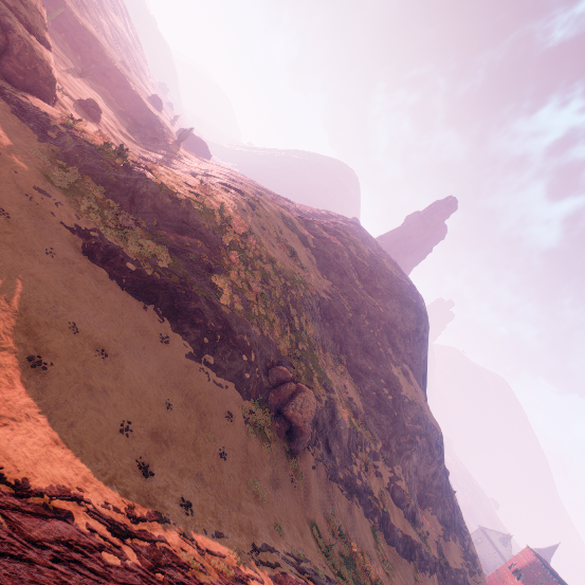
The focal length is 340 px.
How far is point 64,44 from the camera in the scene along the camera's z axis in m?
53.5

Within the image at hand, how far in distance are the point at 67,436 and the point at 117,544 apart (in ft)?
11.8

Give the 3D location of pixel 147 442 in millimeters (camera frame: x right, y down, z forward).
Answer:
(-5266, 5441, 12825)

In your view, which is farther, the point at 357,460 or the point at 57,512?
the point at 357,460

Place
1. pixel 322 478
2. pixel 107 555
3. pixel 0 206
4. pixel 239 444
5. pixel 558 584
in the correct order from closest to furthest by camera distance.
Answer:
pixel 107 555, pixel 0 206, pixel 239 444, pixel 322 478, pixel 558 584

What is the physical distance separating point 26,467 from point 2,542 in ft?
10.6

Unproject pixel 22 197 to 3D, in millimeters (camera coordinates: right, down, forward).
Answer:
(-12053, -4305, 15290)

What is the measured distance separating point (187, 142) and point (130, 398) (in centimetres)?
7675

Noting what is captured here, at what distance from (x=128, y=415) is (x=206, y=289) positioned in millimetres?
10307

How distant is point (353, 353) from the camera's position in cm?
4173

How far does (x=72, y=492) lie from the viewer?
8.60m

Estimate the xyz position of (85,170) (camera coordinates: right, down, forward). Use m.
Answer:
(-12.32, -7.29, 20.14)

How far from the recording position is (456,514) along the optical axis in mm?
46956

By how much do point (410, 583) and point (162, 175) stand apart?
124 ft

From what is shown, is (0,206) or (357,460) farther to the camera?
(357,460)

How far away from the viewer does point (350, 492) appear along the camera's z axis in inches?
1088

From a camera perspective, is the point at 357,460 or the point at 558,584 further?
the point at 558,584

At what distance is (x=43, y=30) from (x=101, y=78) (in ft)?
134

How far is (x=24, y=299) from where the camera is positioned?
1208 centimetres

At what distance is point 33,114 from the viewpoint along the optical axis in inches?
773

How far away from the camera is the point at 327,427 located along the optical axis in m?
27.8

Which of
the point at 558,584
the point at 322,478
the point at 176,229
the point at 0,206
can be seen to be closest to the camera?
the point at 0,206

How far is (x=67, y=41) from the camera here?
54.3 metres
